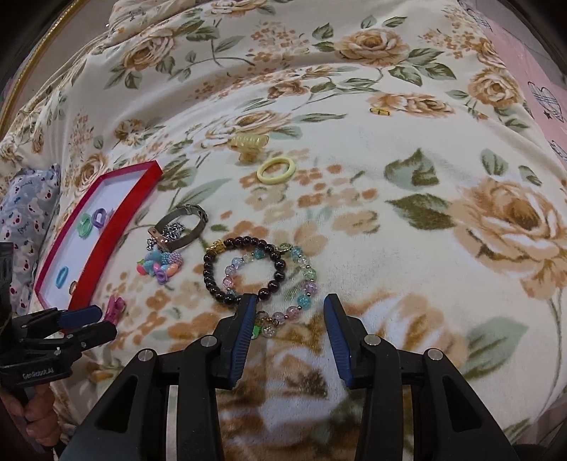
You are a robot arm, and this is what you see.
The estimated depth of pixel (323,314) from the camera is 114 mm.
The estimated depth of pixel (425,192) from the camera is 150 mm.
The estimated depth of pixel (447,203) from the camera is 139 mm.
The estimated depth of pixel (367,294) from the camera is 114 mm.
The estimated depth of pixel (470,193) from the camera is 137 mm.
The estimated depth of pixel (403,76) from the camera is 332 mm.
